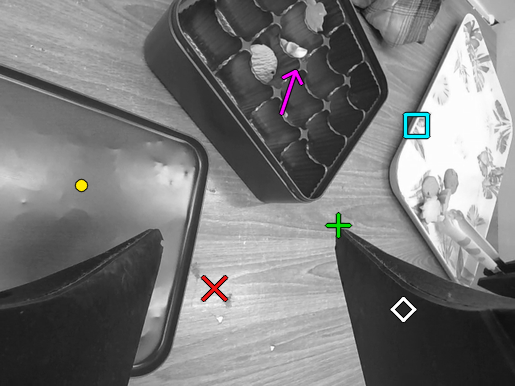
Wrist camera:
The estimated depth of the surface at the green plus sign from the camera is 373mm.
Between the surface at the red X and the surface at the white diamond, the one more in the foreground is the surface at the white diamond.
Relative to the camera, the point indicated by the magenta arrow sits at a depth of 277mm.
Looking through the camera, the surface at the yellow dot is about 216mm away.
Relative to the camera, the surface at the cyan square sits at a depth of 473mm.
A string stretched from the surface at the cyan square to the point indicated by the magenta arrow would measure 283mm.
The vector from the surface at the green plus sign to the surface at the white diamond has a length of 299mm.
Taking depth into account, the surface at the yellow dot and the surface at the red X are 134mm apart.
